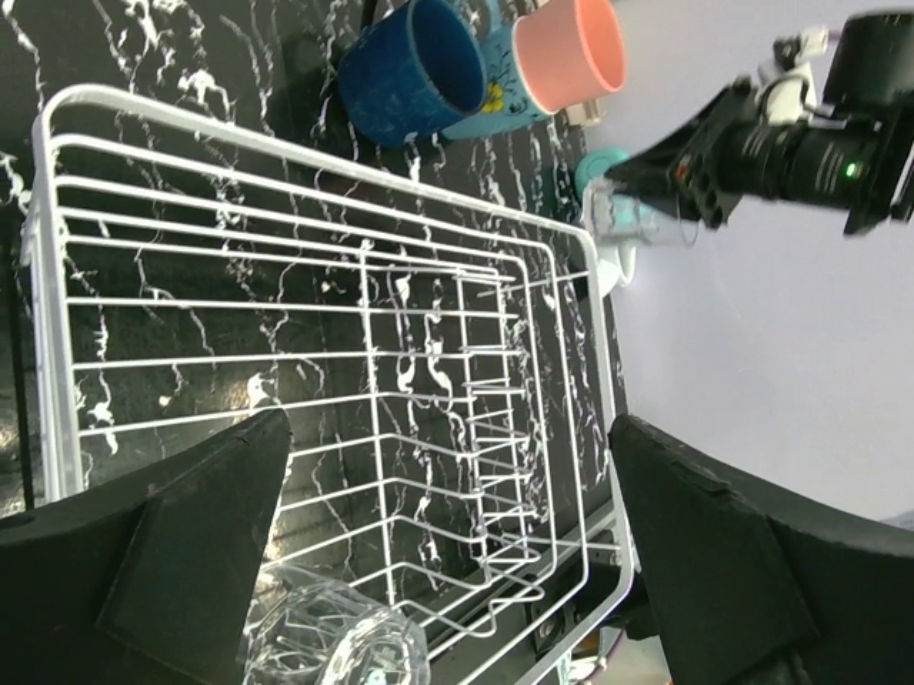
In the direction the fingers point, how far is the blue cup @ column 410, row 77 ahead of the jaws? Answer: Roughly 307 millimeters.
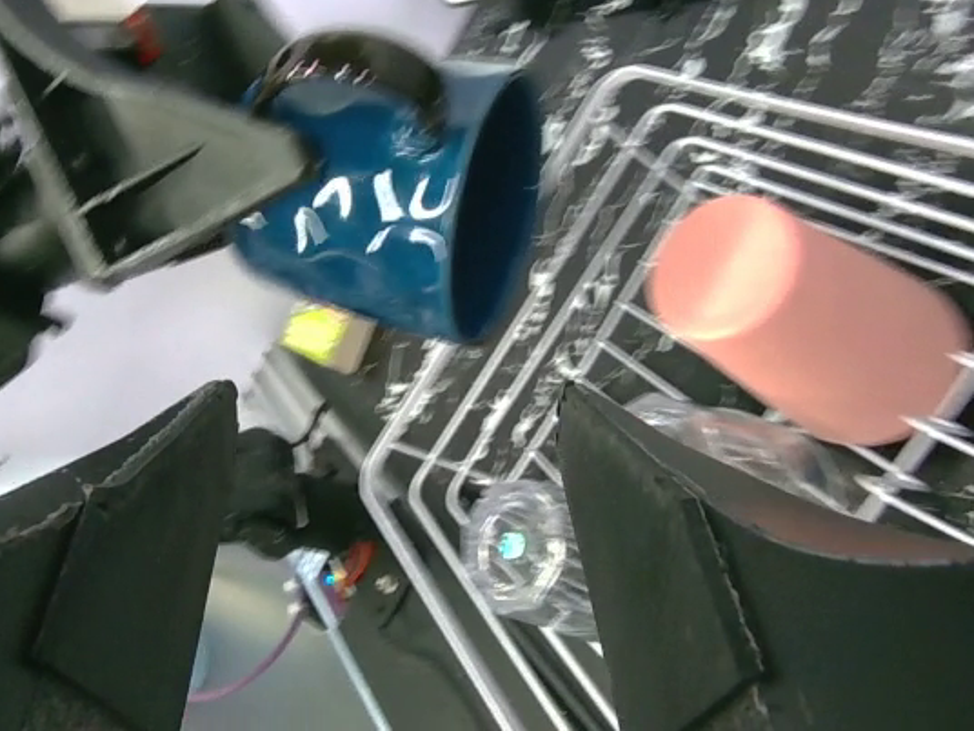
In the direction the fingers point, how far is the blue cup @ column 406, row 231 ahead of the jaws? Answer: Roughly 58 millimeters.
